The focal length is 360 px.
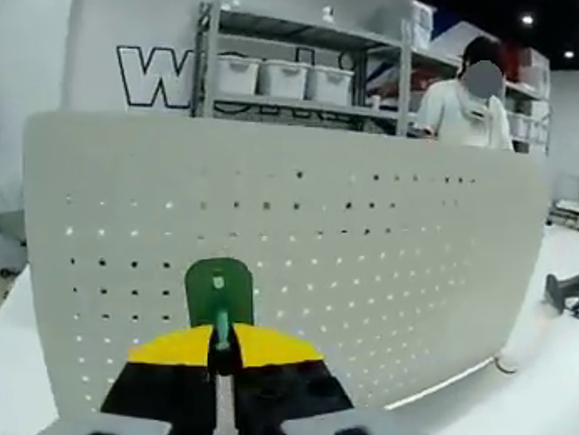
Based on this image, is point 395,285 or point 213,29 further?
point 213,29

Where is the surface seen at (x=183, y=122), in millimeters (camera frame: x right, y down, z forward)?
(-76, -68, 239)

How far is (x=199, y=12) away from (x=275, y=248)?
102.94 inches

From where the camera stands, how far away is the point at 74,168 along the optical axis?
219 mm

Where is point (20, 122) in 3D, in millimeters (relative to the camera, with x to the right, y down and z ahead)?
(-1751, -576, 1773)

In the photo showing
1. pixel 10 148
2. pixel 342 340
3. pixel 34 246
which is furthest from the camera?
pixel 10 148

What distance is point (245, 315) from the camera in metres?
0.124

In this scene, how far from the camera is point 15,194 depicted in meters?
1.877

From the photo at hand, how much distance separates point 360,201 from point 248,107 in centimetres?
249.9

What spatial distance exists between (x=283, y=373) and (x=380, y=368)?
0.382 meters

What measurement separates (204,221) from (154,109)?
2437mm

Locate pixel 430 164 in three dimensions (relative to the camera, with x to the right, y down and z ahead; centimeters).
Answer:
(14.8, -4.8, 34.3)

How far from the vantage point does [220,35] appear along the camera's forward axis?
7.885 ft

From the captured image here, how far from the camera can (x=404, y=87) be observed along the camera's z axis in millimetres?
2453

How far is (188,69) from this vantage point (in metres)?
2.395

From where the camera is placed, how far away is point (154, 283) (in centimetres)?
26.9

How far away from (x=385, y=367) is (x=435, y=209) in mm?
204

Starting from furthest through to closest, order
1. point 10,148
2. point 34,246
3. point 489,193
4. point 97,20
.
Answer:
point 97,20, point 10,148, point 489,193, point 34,246

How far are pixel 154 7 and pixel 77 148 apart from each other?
101.91 inches

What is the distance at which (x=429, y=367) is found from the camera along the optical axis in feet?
1.519

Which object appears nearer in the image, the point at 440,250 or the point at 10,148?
the point at 440,250

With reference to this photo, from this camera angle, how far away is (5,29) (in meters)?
1.535

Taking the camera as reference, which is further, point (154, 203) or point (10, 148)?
point (10, 148)
